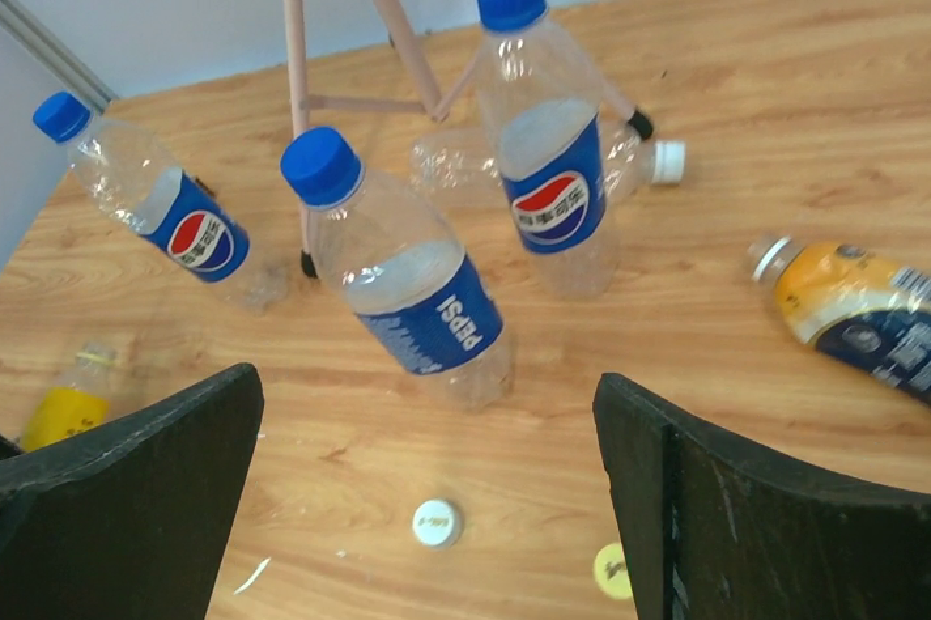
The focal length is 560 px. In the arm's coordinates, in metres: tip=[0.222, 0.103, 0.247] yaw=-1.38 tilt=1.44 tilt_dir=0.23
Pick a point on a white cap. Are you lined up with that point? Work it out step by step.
White cap: at (436, 522)
Spot straight below the gripper: (570, 535)
Error right in the image ≈ -0.082 m
Error up in the image ≈ 0.012 m
Image right, in the arm's axes = (cos(yaw), sin(yaw)) = (cos(-1.38), sin(-1.38)) = (0.190, -0.982)
Image up, in the arm's axes = (-sin(yaw), cos(yaw)) = (0.982, 0.190)
Move = error right × image right + error up × image up = -0.082 × (0.190, -0.982) + 0.012 × (0.982, 0.190) = (-0.004, 0.083) m
Goal = tip + move = (0.222, 0.103) + (-0.004, 0.083) = (0.218, 0.186) m
Length of the move = √((-0.004)² + 0.083²) = 0.083 m
Lined up (within 0.02 m)? 0.083 ≥ 0.02, so no
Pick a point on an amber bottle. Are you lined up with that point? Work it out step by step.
Amber bottle: at (900, 321)
Spot straight below the gripper: (570, 535)
Error right in the image ≈ 0.187 m
Error up in the image ≈ 0.080 m
Image right, in the arm's axes = (cos(yaw), sin(yaw)) = (cos(-1.38), sin(-1.38)) = (0.190, -0.982)
Image up, in the arm's axes = (-sin(yaw), cos(yaw)) = (0.982, 0.190)
Move = error right × image right + error up × image up = 0.187 × (0.190, -0.982) + 0.080 × (0.982, 0.190) = (0.114, -0.168) m
Goal = tip + move = (0.222, 0.103) + (0.114, -0.168) = (0.336, -0.065) m
Length of the move = √(0.114² + (-0.168)²) = 0.203 m
Lined up (within 0.02 m)? 0.203 ≥ 0.02, so no
